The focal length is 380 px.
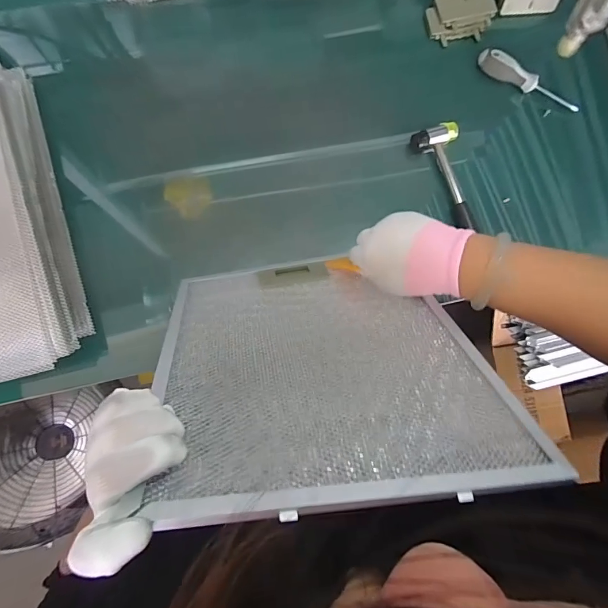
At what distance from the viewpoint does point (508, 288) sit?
0.356m

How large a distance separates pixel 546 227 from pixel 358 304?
1.896 feet

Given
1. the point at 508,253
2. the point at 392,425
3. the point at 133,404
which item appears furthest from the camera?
the point at 508,253

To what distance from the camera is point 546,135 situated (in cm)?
71.2

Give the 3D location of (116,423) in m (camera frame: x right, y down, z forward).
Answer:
(-0.107, 0.069, 0.216)

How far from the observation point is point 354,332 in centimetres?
37.9

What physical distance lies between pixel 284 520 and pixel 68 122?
982 millimetres

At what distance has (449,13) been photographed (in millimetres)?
563

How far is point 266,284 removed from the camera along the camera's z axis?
1.513 ft

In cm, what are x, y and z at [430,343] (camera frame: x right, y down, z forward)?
(12.0, 3.9, 36.2)

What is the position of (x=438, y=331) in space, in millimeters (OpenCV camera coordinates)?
(132, 29, 375)

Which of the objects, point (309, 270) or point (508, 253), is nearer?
point (508, 253)

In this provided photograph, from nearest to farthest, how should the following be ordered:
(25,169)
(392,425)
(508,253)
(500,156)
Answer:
(392,425)
(508,253)
(25,169)
(500,156)

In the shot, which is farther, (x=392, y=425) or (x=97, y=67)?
(x=97, y=67)

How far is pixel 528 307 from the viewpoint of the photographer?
355mm

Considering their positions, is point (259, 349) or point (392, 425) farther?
point (259, 349)

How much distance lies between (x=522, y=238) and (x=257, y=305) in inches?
27.92

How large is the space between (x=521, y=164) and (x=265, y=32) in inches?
21.65

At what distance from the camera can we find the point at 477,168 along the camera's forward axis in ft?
3.015

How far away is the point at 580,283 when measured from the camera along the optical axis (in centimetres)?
33.3

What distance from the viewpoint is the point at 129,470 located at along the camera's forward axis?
20.2 centimetres

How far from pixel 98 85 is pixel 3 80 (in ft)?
1.561

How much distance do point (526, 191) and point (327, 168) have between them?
0.416 m
